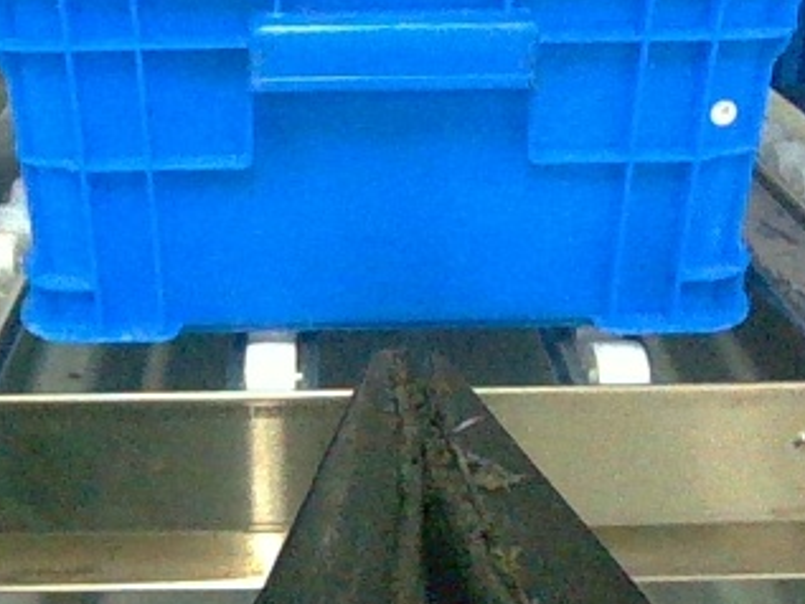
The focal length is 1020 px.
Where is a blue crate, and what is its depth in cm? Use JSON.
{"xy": [389, 79], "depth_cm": 36.5}
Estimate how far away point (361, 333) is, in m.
0.441
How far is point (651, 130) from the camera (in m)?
0.393
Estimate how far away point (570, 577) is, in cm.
7.0
